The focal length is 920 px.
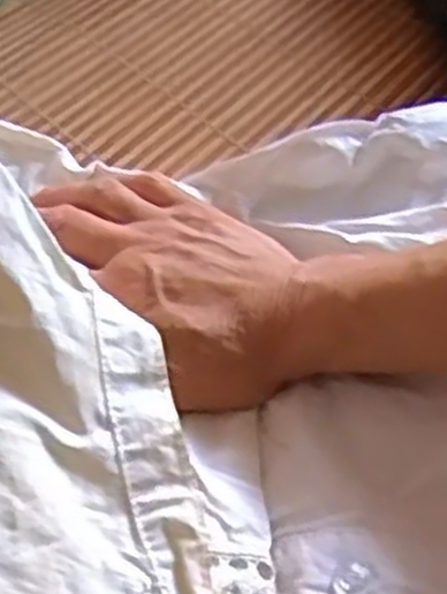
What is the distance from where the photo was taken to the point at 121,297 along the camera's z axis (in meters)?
0.35

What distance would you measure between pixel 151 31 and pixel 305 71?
0.09 meters

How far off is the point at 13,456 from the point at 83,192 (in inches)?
5.11

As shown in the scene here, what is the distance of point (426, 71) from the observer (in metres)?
0.46

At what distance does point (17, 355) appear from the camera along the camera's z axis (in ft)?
1.05

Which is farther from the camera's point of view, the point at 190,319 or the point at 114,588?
the point at 190,319

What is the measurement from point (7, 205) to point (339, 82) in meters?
0.20

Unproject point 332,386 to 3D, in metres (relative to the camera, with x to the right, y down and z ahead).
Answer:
(0.042, 0.034, 0.359)

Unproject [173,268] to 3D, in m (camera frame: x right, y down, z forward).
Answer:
(-0.020, -0.012, 0.362)

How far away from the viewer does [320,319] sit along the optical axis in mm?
339

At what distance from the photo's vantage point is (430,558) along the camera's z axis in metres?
0.31

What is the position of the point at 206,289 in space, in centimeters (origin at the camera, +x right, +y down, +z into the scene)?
(-0.7, -0.3, 35.7)

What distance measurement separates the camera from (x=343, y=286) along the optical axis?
33.8cm

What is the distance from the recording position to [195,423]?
358 mm

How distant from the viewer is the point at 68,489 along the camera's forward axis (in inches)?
11.92

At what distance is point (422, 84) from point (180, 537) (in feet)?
0.87

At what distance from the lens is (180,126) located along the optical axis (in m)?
0.45

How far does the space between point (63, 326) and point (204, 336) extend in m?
0.05

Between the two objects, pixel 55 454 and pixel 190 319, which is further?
pixel 190 319

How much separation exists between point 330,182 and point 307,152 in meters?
0.02
